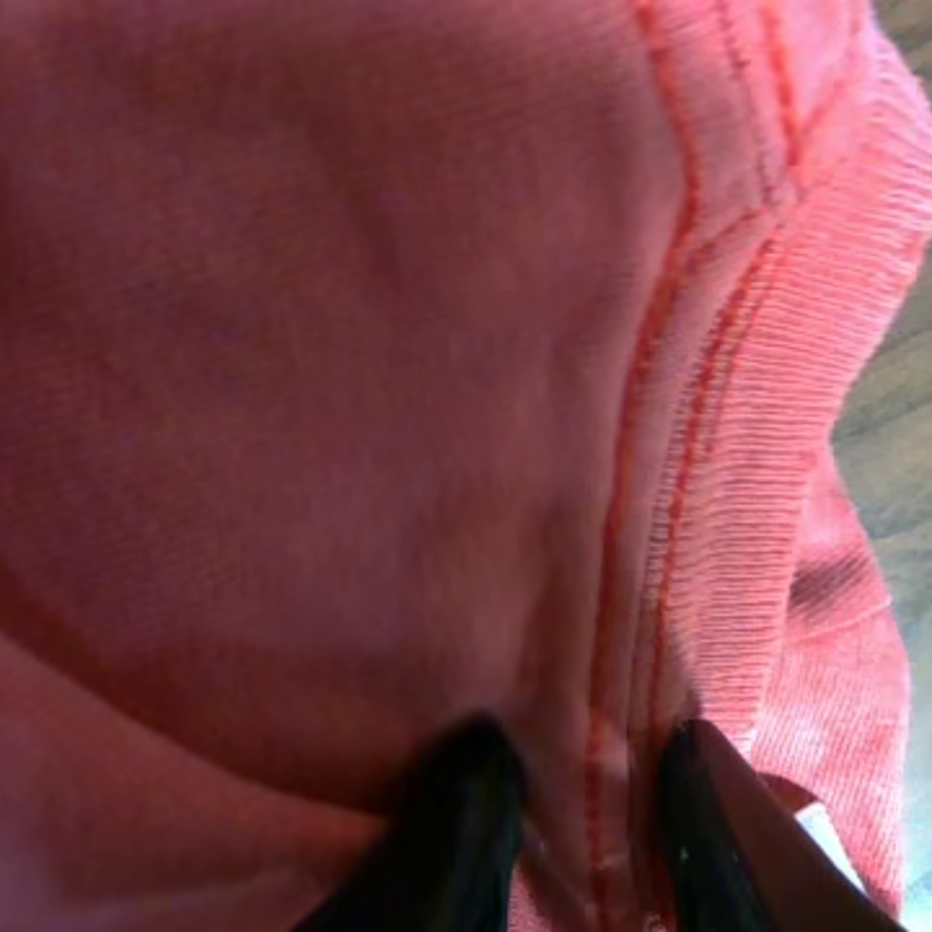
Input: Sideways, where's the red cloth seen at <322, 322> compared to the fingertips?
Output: 3 cm to the left
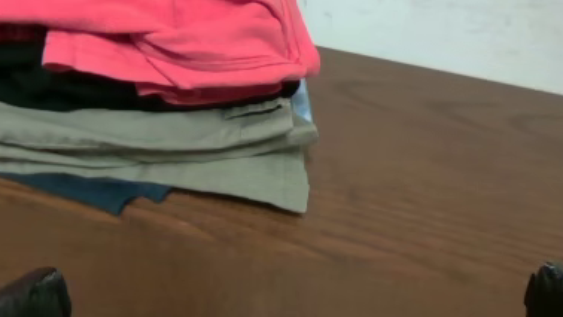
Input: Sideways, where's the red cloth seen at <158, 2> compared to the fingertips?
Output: 9 cm to the left
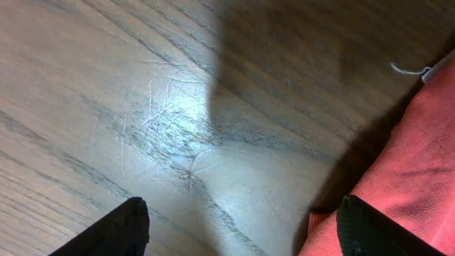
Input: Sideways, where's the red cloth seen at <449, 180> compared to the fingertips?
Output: 10 cm to the right
